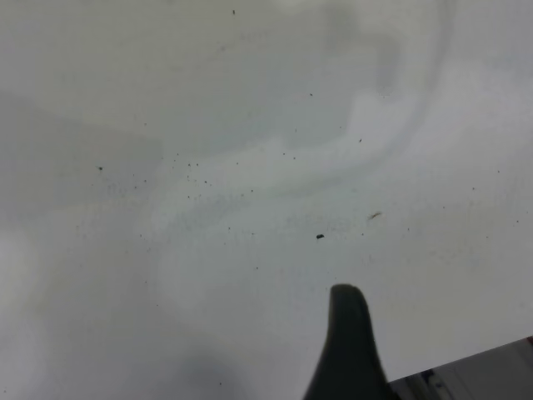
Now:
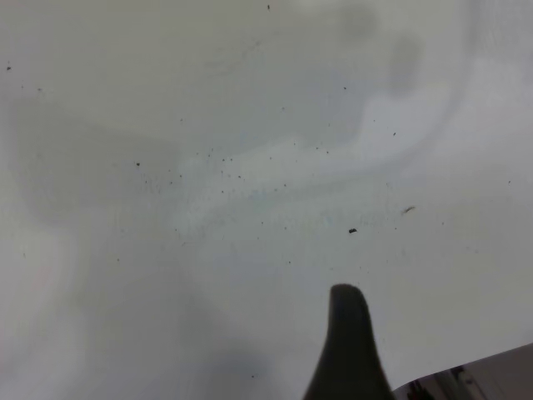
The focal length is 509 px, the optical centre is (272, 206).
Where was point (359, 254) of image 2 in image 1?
[326, 260]
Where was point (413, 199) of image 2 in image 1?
[379, 205]
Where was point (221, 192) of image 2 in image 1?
[187, 197]
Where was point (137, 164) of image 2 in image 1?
[100, 168]
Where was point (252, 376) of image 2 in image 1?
[220, 383]
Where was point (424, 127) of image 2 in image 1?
[389, 134]
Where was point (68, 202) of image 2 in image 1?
[28, 207]
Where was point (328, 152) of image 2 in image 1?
[295, 158]
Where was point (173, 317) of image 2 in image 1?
[138, 325]
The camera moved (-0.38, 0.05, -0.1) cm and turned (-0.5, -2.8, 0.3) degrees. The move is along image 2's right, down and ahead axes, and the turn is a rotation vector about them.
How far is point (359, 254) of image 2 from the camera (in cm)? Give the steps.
Match in image 1: (326, 260)
Lens distortion: small
Corrected for the turn = (326, 260) rotated by (0.5, 2.8, -0.3) degrees = (352, 255)
Parallax in x = 352 − 359 = -7 px, too small to triangulate
Estimated depth ≈ 26.1 cm
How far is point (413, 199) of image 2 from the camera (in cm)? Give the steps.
Match in image 1: (379, 205)
Lens distortion: small
Corrected for the turn = (379, 205) rotated by (0.5, 2.8, -0.3) degrees = (405, 200)
Parallax in x = 405 − 413 = -8 px, too small to triangulate
Estimated depth ≈ 24.8 cm
